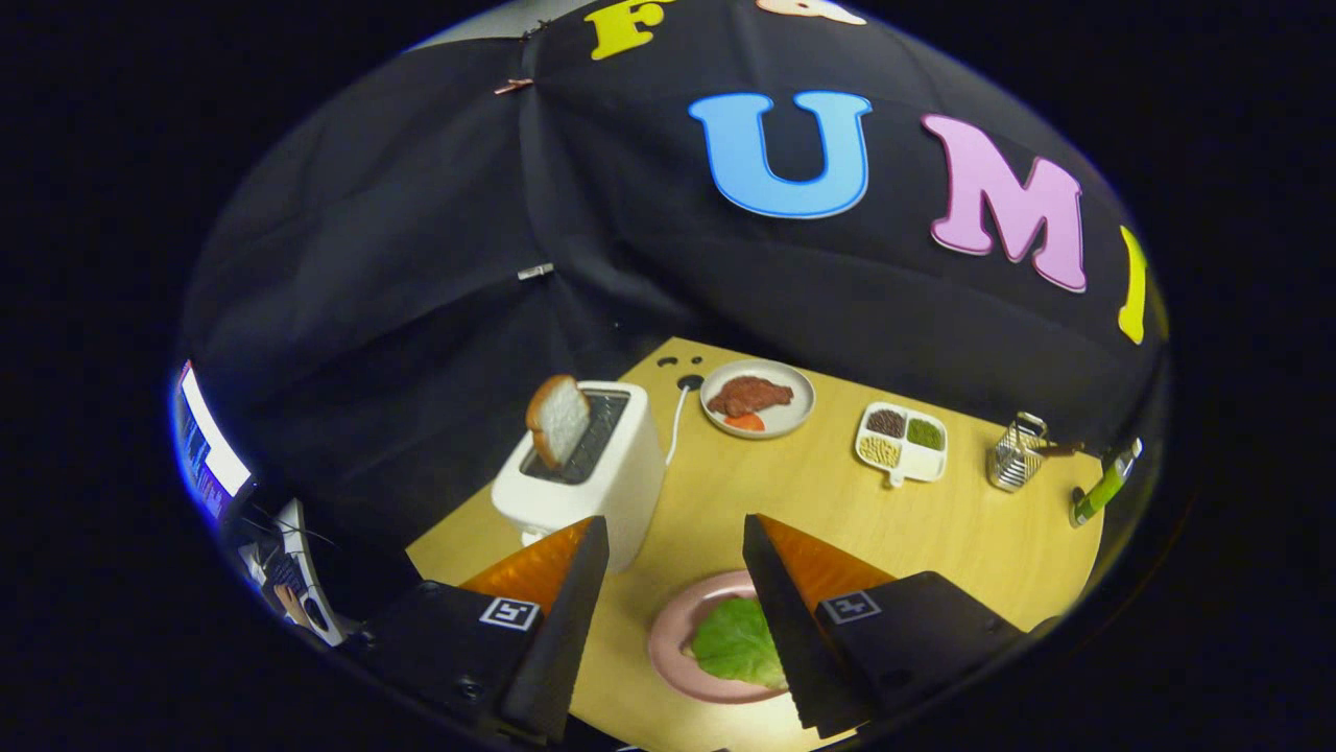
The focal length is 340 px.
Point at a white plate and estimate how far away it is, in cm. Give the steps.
Position in the image: (781, 416)
Edge pixels: (700, 398), (814, 398)
Size in the image = 814 - 700 = 114 px
Physical size ≈ 20.4 cm
Distance = focal length · physical size / size in the image = 340 · 20.4 / 114 = 60.8 cm
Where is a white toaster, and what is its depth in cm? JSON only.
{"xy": [605, 484], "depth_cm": 29.6}
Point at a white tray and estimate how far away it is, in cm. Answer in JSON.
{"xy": [921, 466], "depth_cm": 40.8}
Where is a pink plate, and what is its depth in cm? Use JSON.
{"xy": [725, 586], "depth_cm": 31.2}
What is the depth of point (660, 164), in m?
0.562
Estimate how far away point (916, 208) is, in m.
0.370
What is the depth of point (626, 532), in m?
0.343
